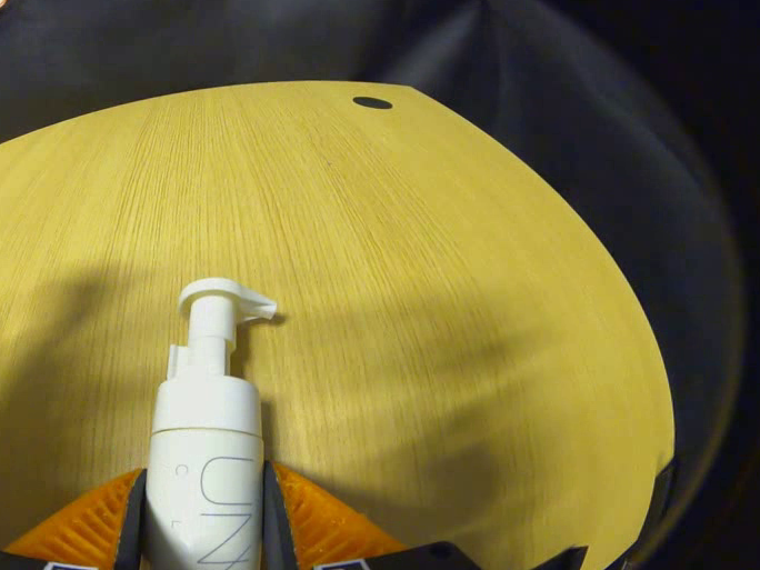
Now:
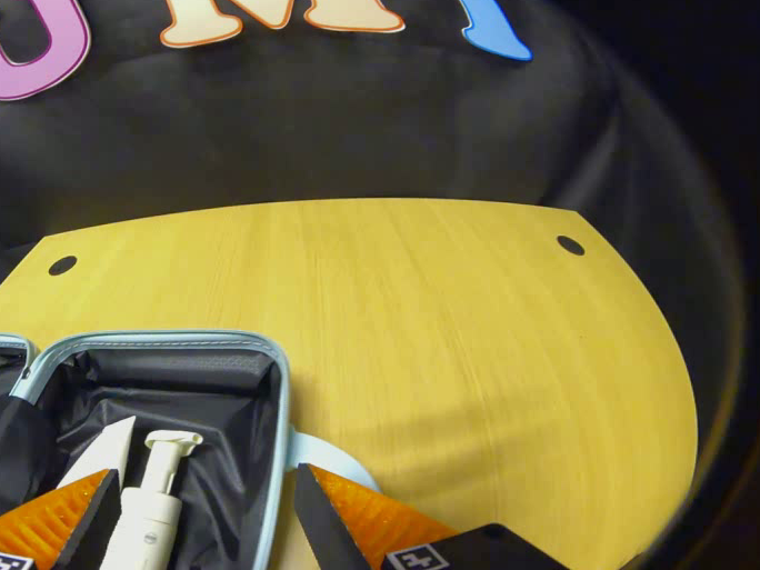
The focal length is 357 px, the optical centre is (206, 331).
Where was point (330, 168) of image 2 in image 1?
[102, 79]
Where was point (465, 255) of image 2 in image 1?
[222, 120]
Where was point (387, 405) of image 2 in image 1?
[40, 253]
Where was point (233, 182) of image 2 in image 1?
[20, 113]
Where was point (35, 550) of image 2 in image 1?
on the gripper
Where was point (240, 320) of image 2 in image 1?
out of view
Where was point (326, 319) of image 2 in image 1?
[32, 198]
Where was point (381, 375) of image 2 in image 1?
[50, 229]
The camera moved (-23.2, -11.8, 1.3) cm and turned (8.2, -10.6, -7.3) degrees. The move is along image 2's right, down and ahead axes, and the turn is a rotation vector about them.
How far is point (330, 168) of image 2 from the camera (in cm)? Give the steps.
In image 1: (102, 79)
Lens distortion: too large to triangulate
Estimated depth ≈ 50.9 cm
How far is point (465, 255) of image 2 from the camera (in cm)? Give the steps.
In image 1: (222, 120)
Lens distortion: too large to triangulate
Estimated depth ≈ 39.3 cm
